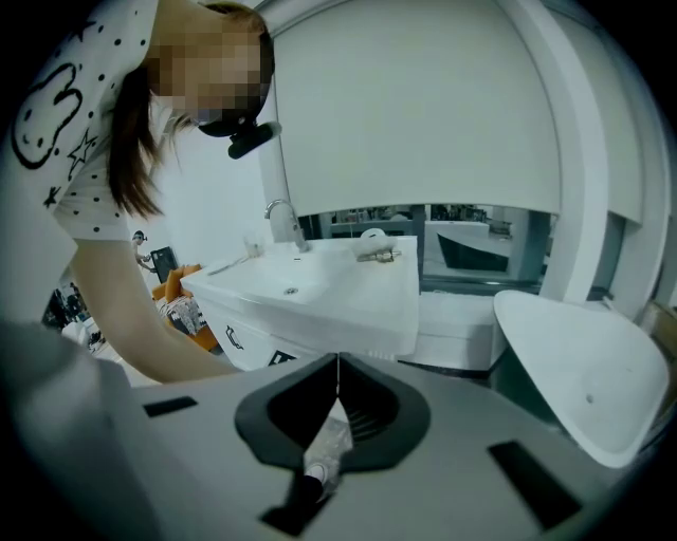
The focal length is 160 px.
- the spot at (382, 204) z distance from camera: 0.760 metres.
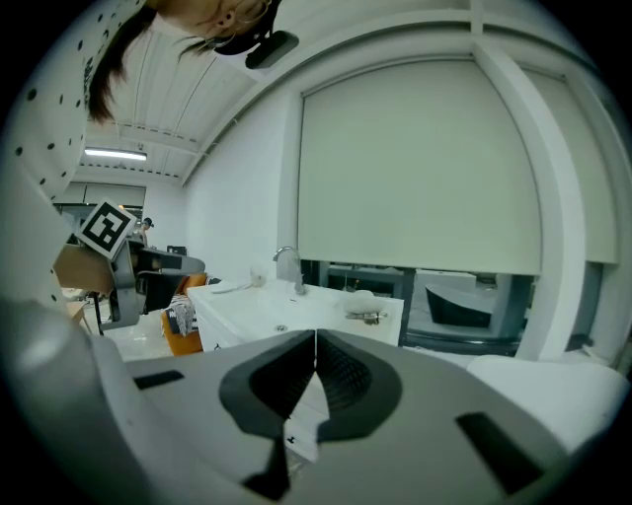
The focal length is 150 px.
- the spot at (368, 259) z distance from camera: 0.831 metres.
